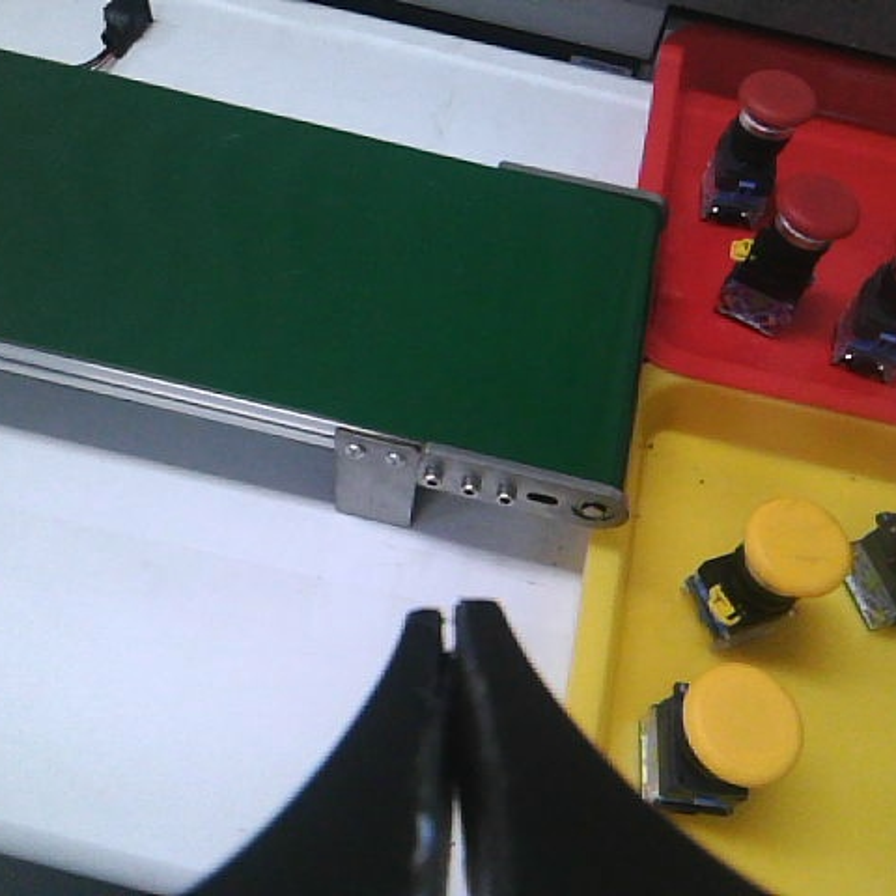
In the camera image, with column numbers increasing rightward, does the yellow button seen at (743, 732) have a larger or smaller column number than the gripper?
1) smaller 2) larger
2

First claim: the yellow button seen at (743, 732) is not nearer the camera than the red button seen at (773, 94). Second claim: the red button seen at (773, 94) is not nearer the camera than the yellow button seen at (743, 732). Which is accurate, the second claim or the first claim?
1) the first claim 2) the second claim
2

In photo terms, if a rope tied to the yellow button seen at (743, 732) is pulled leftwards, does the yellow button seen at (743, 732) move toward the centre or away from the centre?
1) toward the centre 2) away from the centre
1

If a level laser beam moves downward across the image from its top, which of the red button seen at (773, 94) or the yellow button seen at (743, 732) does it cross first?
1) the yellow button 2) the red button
2

